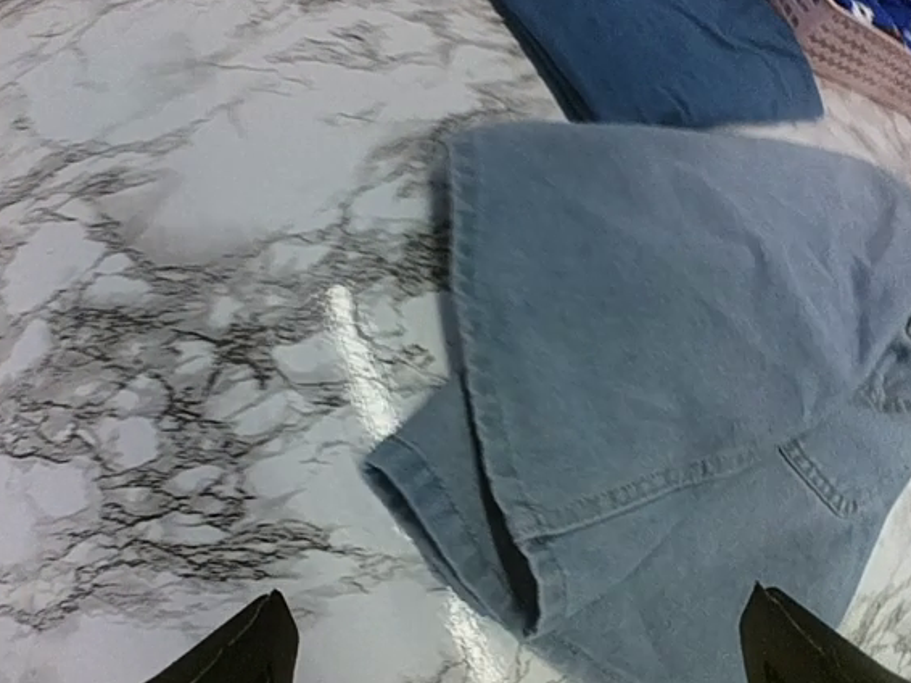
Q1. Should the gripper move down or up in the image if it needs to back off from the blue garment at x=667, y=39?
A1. down

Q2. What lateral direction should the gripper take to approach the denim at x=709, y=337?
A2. right

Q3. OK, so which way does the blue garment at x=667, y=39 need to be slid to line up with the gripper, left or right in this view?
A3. left

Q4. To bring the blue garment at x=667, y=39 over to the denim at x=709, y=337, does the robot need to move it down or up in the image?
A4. down

